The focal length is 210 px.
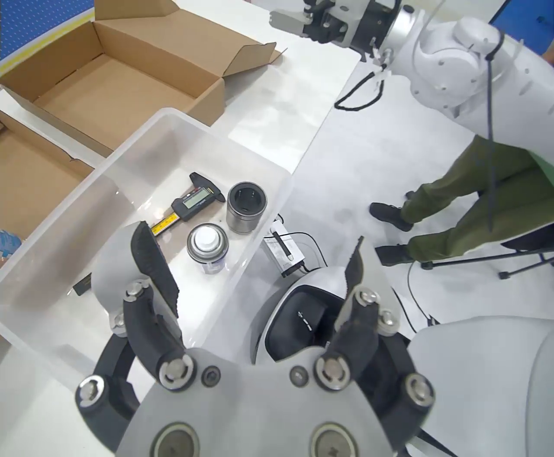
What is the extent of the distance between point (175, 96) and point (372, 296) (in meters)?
0.48

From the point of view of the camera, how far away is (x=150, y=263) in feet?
0.33

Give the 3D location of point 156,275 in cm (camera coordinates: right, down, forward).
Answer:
(-5.1, 2.2, 9.9)

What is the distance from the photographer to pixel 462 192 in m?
0.81

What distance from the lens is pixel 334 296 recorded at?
0.71 meters

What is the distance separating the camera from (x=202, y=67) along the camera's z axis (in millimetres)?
348

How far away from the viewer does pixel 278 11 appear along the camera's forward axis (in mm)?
244

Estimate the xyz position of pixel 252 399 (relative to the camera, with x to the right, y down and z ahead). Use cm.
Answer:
(-0.2, 4.5, 5.3)

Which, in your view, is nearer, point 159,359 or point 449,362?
point 159,359

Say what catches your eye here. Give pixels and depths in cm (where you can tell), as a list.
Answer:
- clear plastic bin (172, 117)
- small capped can (207, 247): 20.1 cm
- digital caliper (191, 206): 30.8 cm
- steel cylindrical bearing (246, 209): 28.5 cm

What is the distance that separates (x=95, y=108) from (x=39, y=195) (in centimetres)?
18.8

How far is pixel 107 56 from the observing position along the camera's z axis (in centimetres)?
41.4

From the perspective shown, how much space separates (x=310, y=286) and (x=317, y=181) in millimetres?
779

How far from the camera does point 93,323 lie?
250mm

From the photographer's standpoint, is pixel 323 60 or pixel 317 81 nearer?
pixel 317 81

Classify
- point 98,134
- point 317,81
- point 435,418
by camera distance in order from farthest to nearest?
point 317,81 → point 98,134 → point 435,418

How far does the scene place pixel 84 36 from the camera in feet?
1.19

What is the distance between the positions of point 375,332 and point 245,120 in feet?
1.40
